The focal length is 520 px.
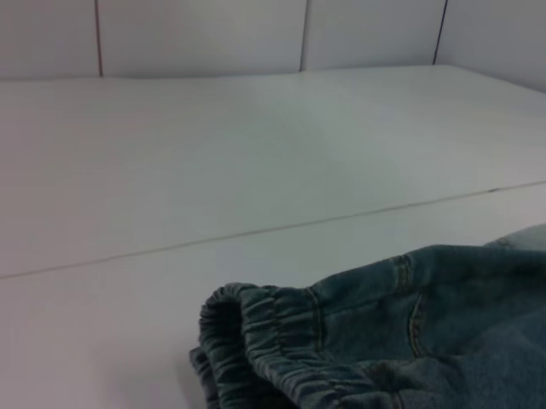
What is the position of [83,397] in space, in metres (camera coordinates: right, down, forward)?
(-0.100, 0.104, 0.286)

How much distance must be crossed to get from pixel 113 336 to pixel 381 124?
22.42 inches

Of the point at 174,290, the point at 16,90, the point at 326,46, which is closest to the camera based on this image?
the point at 174,290

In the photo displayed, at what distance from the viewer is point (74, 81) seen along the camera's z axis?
0.905 m

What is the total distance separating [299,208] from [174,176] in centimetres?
14.6

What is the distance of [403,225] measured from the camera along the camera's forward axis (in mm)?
497

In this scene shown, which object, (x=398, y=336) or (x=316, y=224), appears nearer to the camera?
(x=398, y=336)

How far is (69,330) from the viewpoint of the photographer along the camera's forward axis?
13.15 inches

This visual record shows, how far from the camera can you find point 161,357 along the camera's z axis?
0.317 meters

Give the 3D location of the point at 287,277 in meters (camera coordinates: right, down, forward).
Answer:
(0.016, 0.055, 0.403)

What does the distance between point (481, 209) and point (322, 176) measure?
0.169 m

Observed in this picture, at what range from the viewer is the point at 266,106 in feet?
2.760

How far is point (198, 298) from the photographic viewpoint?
37.2 centimetres

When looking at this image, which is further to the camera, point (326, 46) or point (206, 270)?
point (326, 46)

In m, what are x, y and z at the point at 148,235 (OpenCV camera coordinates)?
(-0.102, 0.025, 0.446)

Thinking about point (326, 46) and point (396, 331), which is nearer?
point (396, 331)

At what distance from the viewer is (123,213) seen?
1.574ft

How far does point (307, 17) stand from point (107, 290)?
843 millimetres

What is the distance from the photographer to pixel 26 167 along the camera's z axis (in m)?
0.562

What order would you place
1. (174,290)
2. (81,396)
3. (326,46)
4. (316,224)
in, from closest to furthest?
1. (81,396)
2. (174,290)
3. (316,224)
4. (326,46)

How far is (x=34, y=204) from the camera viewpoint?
48.5 centimetres

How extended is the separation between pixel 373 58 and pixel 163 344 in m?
1.012

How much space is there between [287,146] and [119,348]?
1.340ft
